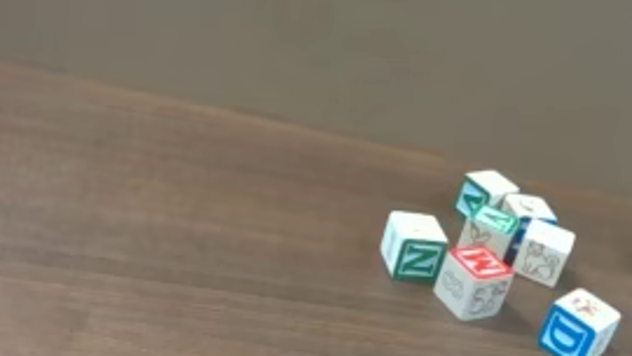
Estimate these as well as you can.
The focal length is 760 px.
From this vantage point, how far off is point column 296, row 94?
Roughly 61.8 centimetres
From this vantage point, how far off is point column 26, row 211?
Roughly 43.5 centimetres
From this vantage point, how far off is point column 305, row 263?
Roughly 44.7 centimetres
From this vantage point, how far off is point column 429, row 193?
Roughly 55.9 centimetres
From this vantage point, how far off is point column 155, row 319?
Roughly 37.6 centimetres
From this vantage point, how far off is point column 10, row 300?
Roughly 36.8 centimetres
